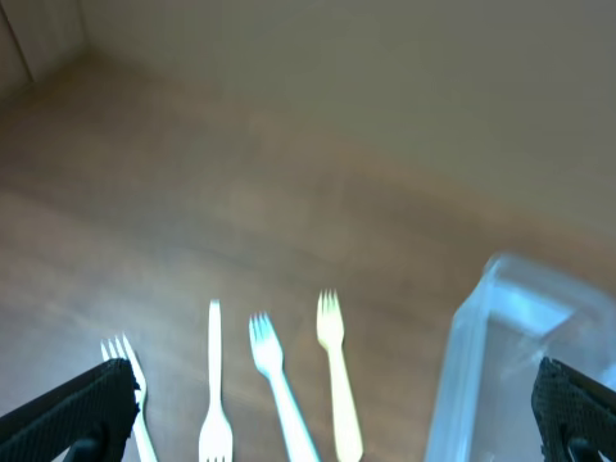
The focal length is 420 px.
would 23 centimetres of forward travel leave the gripper short of the white fork at (144, 438)
Answer:
No.
What's the image-vertical offset of the white fork at (144, 438) from the gripper's line in the wrist camera? Round it. Don't use digits.
Answer:
Twenty-three centimetres down.
Where does the white fork at (144, 438) sit laterally compared with the fingertips? Round it. Don't use digits.
Answer:
Sixteen centimetres left.
